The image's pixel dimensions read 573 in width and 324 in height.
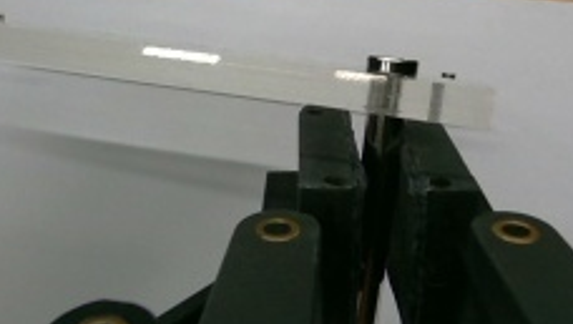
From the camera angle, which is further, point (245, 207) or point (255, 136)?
point (255, 136)

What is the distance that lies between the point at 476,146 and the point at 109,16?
0.318 metres

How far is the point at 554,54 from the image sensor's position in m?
0.351

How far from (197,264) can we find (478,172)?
14.8 centimetres

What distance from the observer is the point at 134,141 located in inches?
12.91

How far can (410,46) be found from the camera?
0.372 metres

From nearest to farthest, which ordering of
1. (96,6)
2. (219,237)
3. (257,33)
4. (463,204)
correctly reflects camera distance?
1. (463,204)
2. (219,237)
3. (257,33)
4. (96,6)

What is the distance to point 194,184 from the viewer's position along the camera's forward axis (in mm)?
297

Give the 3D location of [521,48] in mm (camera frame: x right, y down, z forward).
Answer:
(160, -77, 358)

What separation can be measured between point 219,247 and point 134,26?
0.799 feet

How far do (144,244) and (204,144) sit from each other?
7.3 centimetres

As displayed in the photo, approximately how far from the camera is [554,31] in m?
0.369

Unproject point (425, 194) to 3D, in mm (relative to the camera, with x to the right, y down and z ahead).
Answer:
(17, 4, 67)

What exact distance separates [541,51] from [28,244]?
327 mm

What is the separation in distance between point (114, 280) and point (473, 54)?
10.24 inches

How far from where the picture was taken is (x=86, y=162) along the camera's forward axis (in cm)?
32.0

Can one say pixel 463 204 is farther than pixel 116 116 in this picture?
No

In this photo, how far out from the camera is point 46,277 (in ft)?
0.863

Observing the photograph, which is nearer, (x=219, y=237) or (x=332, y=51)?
(x=219, y=237)

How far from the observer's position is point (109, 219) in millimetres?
286

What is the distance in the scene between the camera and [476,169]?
0.282 m

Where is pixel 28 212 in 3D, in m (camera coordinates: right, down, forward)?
(-0.133, 0.025, 0.295)

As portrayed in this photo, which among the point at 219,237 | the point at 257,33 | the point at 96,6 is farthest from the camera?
the point at 96,6
